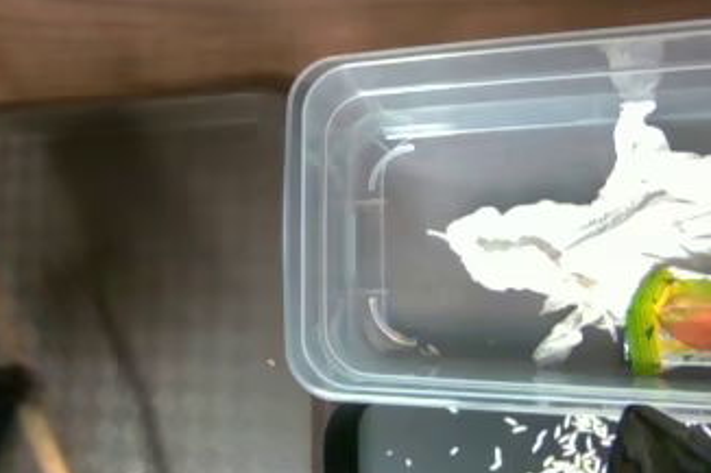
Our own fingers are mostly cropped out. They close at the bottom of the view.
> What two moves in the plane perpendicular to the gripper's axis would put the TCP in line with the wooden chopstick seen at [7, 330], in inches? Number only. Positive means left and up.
5.8, -6.8
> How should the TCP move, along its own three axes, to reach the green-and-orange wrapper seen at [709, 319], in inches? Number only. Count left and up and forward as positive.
-7.3, -3.5, 6.7
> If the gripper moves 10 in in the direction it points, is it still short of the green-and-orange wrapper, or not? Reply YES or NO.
NO
